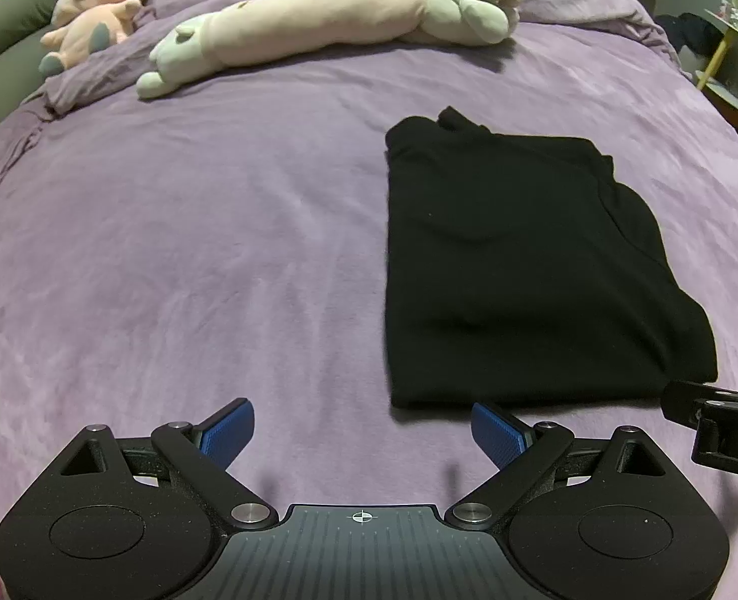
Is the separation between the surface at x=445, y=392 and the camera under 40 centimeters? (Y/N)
Y

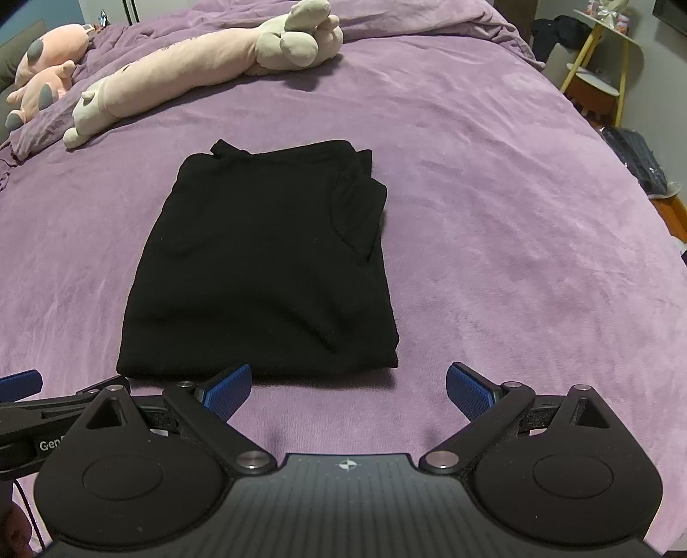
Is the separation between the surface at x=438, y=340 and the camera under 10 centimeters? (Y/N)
N

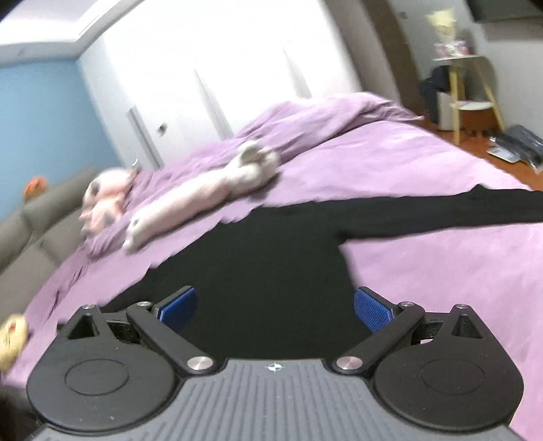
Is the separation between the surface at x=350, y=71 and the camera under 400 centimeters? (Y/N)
Y

